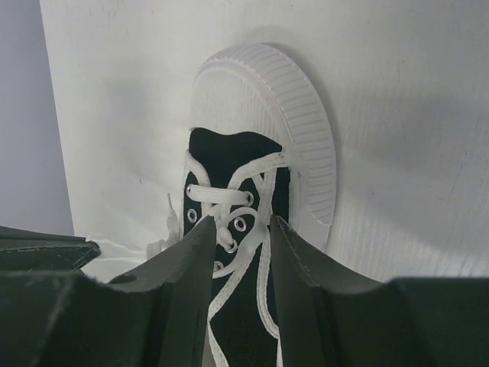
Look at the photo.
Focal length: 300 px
> What left-right shift would put the TCP in line with the shoe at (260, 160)?
Right 9 mm
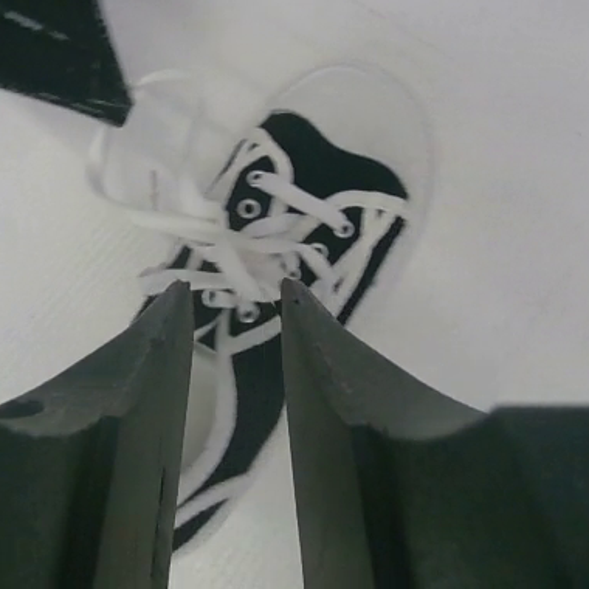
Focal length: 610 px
> What left-right shift would put the TCP in line with the shoe?
(1) left 28 mm (2) right 28 mm
2
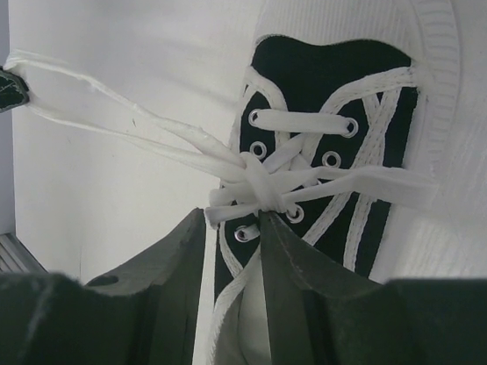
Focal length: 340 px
> What left-right shift would put the TCP in line with the sneaker?
(1) right 48 mm (2) left 48 mm
1
